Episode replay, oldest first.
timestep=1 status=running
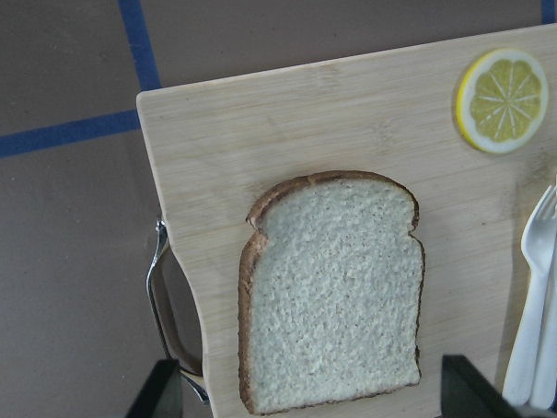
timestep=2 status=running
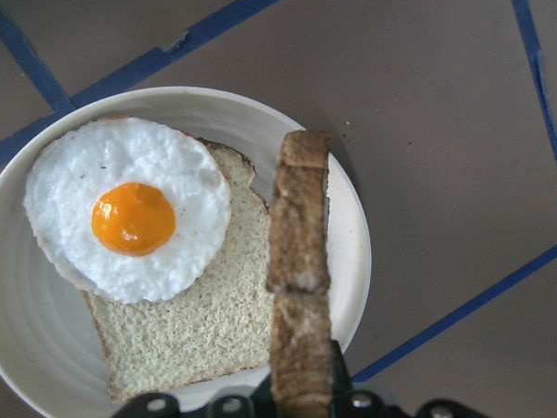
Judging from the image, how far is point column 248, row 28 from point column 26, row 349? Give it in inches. 8
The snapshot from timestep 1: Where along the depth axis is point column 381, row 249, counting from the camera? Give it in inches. 9
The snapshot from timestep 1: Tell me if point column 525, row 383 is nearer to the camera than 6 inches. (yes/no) No
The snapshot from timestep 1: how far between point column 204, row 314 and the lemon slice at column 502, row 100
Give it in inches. 8
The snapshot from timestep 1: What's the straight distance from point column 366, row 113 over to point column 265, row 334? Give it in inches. 5
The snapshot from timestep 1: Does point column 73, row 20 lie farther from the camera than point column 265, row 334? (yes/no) No
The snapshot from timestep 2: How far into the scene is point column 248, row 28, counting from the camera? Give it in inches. 8
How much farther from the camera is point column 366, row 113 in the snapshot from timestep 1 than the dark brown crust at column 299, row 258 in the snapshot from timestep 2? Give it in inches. 5
